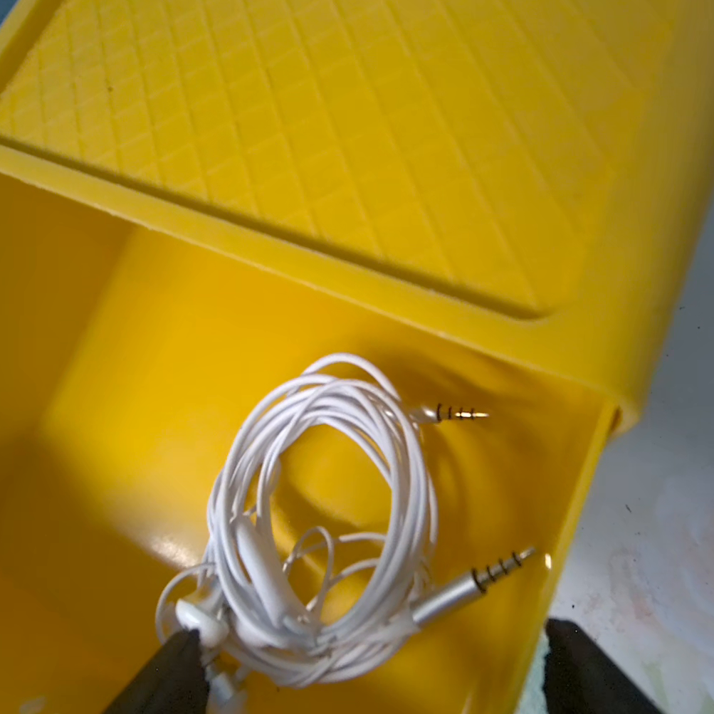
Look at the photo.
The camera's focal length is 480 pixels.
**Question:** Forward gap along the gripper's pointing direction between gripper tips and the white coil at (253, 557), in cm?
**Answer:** 2.9 centimetres

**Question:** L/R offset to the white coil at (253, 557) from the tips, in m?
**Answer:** 0.029 metres left

